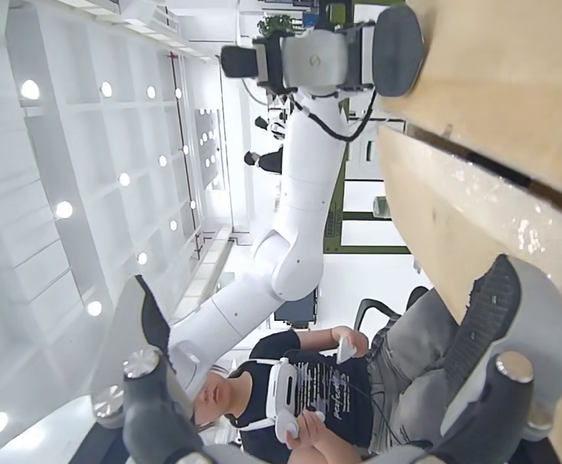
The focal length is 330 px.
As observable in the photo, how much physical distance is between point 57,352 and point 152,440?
5.560 meters

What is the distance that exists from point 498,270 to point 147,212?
6.856 meters

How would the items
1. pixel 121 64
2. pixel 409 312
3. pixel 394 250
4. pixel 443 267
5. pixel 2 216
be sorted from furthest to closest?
pixel 121 64 > pixel 2 216 > pixel 394 250 > pixel 409 312 > pixel 443 267

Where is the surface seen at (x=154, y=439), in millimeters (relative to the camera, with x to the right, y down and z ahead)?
(-26, 42, 64)

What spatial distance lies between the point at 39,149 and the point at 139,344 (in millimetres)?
5875

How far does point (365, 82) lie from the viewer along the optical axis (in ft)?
0.857

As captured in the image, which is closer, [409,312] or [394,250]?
[409,312]

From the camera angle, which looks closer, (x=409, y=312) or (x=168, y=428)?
(x=168, y=428)

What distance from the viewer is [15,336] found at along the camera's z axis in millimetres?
4174

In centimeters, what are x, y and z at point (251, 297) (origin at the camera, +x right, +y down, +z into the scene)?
(-5.3, 10.9, 54.0)

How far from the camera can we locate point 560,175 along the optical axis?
0.357ft

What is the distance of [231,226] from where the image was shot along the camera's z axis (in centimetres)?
753.6

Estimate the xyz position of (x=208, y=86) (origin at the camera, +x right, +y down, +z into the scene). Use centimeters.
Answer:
(-158.1, -308.1, 726.1)

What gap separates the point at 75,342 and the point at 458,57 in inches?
225.93

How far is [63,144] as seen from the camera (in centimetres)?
479.9

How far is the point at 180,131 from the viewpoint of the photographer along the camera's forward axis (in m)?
7.599

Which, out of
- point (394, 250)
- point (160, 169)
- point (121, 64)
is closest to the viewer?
point (394, 250)

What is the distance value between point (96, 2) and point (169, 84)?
2470 millimetres

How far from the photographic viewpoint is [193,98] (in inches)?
291.22

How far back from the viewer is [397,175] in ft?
1.091

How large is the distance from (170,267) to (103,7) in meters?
4.411

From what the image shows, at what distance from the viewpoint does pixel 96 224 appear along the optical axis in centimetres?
524.0
